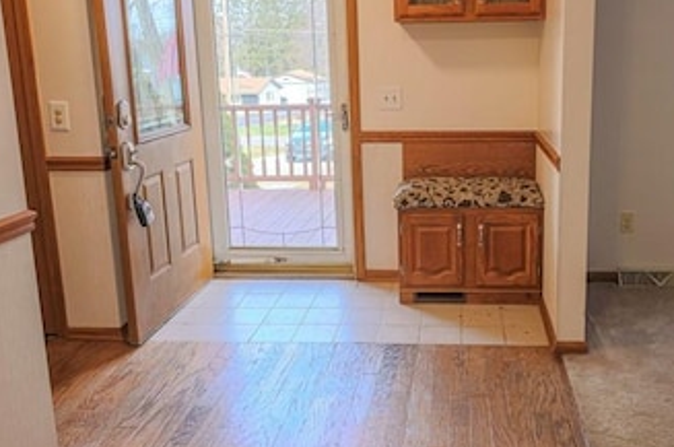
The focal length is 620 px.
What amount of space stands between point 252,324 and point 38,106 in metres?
1.39

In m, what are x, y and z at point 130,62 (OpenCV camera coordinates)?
(-0.91, -0.73, 2.89)

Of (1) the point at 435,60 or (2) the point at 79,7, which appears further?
(1) the point at 435,60

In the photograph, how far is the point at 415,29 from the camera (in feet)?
10.8

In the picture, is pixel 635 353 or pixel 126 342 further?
pixel 126 342

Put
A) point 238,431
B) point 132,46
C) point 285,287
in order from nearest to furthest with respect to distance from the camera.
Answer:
point 238,431, point 132,46, point 285,287

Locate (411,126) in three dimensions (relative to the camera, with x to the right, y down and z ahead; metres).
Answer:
(0.43, -0.55, 3.44)

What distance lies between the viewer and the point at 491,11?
2.95m

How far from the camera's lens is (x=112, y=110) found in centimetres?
279

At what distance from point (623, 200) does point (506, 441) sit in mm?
1750

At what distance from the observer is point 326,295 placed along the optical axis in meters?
3.52

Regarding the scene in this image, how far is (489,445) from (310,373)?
858 millimetres

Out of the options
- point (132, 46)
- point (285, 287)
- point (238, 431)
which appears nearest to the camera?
point (238, 431)

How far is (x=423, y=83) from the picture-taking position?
11.0 feet

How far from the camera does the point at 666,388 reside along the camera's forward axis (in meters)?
2.33

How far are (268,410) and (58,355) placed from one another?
3.78 feet

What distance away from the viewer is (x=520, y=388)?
2435 millimetres

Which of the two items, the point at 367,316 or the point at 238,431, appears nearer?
the point at 238,431

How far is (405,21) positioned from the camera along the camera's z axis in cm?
312

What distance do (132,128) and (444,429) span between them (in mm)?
1887

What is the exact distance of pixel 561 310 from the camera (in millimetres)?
2642

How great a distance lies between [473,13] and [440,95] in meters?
0.53

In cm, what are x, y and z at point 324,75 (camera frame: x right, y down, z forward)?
(-6, -87, 361)
